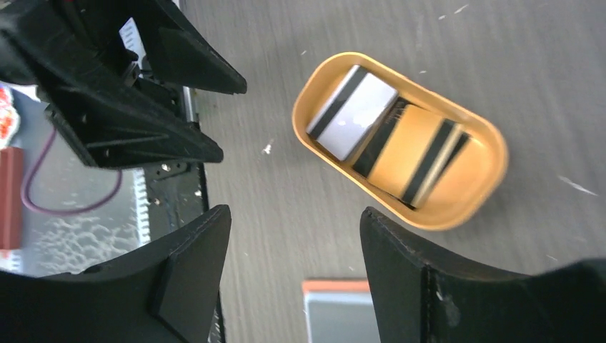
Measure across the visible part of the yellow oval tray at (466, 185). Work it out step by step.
Actual size ≈ 19.1 cm
Edges: (314, 72), (485, 200)
Apparent size = √((485 - 314)² + (200 - 72)²) = 214 px
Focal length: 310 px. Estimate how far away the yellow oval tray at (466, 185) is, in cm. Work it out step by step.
Depth = focal length · actual size / apparent size = 310 · 19.1 / 214 = 27.7 cm
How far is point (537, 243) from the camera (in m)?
0.25
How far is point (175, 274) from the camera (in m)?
0.08
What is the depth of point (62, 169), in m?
0.56
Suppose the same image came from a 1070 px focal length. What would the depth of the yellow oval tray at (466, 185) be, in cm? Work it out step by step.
Depth = focal length · actual size / apparent size = 1070 · 19.1 / 214 = 95.5 cm
